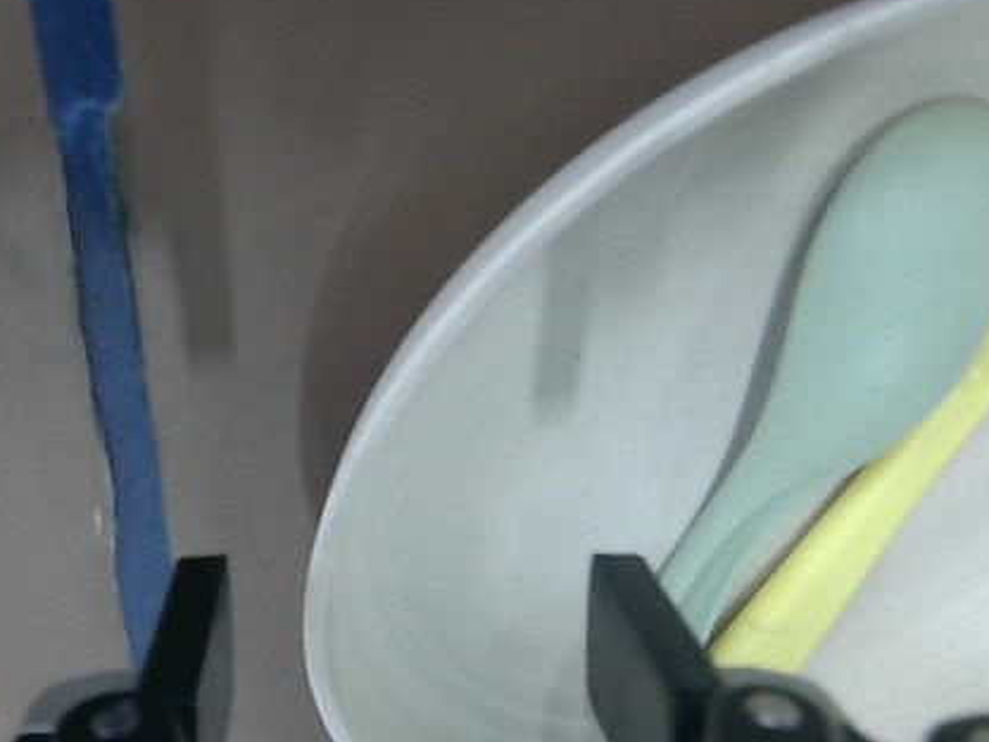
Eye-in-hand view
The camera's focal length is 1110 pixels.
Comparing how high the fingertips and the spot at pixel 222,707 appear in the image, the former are higher.
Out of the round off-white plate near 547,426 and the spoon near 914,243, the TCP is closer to the round off-white plate.
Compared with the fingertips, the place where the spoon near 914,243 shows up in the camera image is higher.
